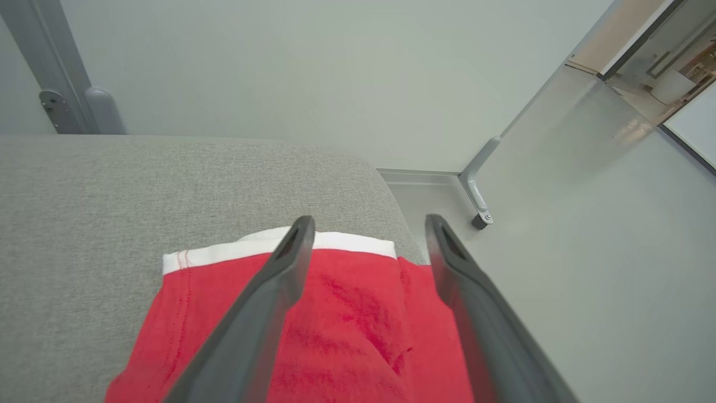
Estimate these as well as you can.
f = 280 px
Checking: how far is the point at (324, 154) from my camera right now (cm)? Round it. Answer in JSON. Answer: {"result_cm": 37}
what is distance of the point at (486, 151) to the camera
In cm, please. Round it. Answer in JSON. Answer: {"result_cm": 86}
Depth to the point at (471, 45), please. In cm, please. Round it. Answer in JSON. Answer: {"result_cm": 57}
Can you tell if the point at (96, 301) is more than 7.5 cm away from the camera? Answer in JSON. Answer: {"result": true}
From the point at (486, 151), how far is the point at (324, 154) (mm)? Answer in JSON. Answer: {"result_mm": 674}
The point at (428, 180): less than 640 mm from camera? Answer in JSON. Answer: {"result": false}
